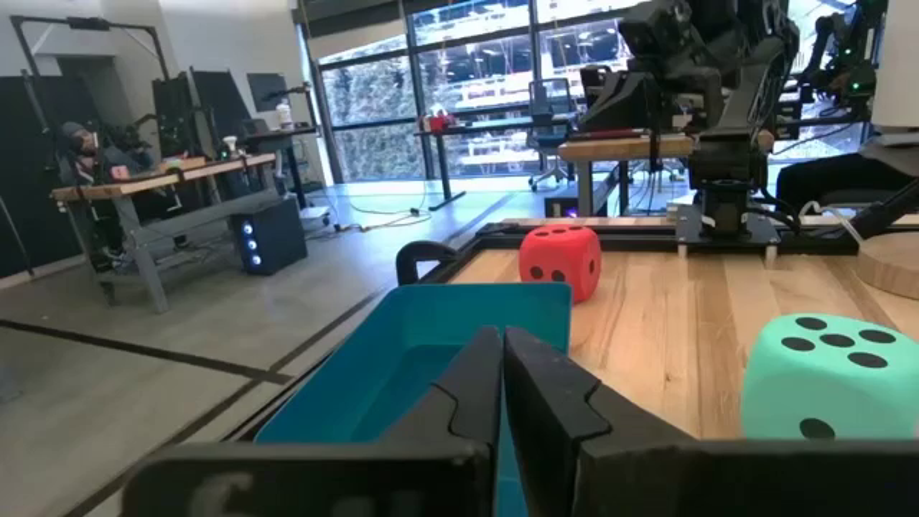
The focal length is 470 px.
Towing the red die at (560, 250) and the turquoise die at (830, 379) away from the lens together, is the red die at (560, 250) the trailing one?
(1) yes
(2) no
2
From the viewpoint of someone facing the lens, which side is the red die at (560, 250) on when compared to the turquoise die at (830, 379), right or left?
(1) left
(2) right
2
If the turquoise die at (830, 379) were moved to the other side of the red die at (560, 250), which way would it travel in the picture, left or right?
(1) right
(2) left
2
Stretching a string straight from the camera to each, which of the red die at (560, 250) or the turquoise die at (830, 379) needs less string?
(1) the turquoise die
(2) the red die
1
